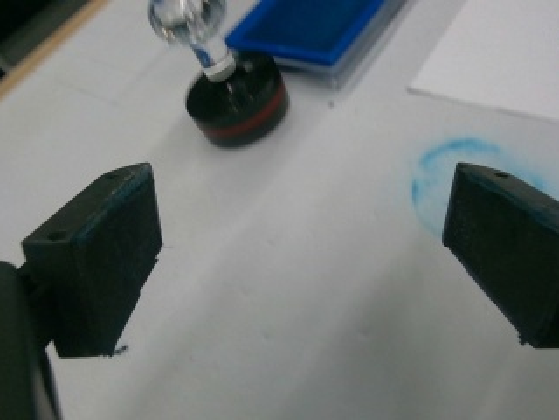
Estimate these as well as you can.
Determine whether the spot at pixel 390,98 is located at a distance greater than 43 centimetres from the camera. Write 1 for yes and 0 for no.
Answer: 0
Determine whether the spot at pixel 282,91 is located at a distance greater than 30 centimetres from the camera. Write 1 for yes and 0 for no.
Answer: 0
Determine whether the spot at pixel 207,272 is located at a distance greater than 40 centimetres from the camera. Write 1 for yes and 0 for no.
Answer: 0
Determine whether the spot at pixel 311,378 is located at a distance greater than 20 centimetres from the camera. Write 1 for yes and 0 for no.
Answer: 0
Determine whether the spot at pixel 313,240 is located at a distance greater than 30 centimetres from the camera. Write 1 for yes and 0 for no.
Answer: 0
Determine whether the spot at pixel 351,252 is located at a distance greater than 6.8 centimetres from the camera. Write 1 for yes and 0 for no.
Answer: 1
